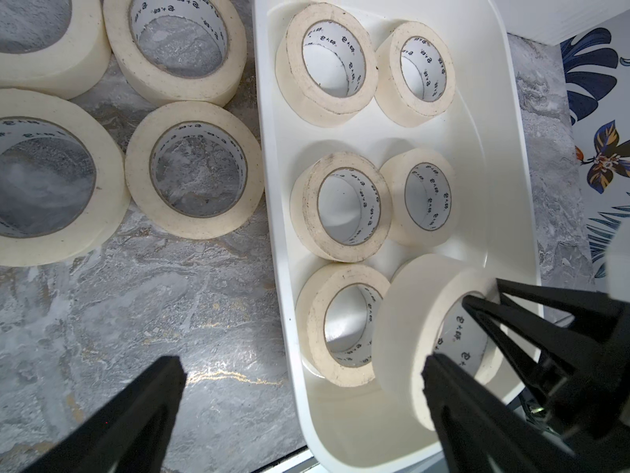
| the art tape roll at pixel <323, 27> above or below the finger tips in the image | Above |
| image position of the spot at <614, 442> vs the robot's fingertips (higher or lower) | Lower |
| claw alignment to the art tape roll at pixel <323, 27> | Right: 23 millimeters, up: 137 millimeters |
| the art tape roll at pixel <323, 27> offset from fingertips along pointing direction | 291 millimeters |
